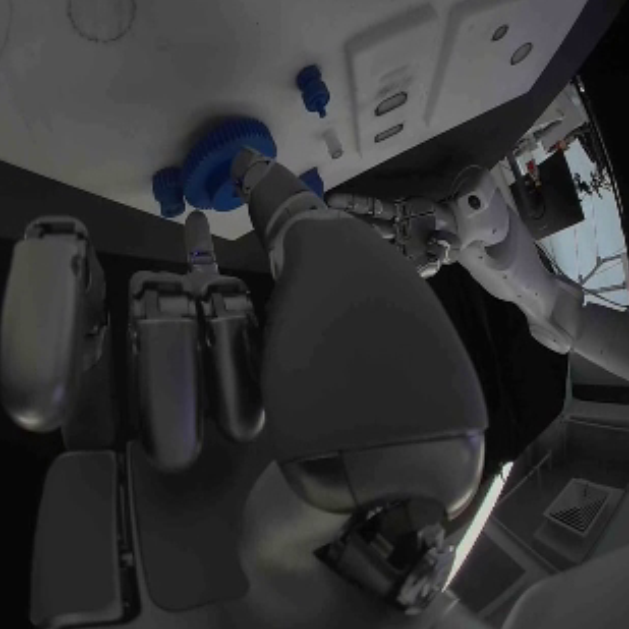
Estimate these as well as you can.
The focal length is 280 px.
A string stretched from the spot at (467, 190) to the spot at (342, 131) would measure 24 cm.
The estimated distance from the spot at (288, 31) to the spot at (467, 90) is 17 cm.
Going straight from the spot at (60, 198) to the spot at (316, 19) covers 17 cm.
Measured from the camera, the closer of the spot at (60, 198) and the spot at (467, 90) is the spot at (60, 198).
